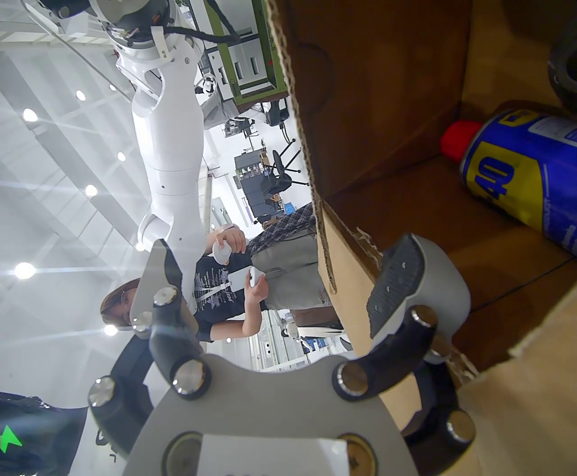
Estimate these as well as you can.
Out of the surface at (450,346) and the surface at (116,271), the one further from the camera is the surface at (116,271).
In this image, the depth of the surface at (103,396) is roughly 6.0 cm.
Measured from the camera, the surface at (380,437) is 4.7 cm away.
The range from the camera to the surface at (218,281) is 88.1 cm.
